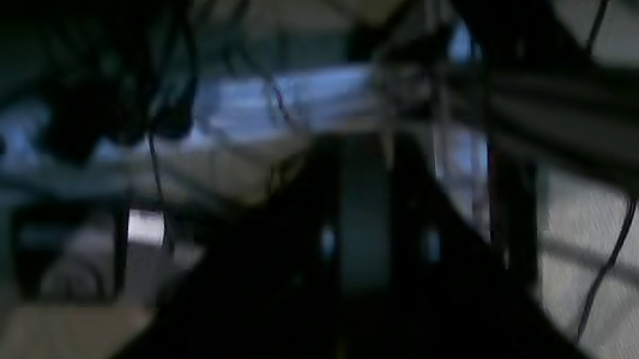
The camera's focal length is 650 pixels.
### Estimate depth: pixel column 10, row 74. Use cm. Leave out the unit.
51.7

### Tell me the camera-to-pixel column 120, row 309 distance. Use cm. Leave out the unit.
56.5

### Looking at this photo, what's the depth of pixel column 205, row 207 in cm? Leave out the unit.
55.0

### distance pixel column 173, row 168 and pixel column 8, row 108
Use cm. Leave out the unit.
13.0

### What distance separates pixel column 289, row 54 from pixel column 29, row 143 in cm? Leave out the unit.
21.6

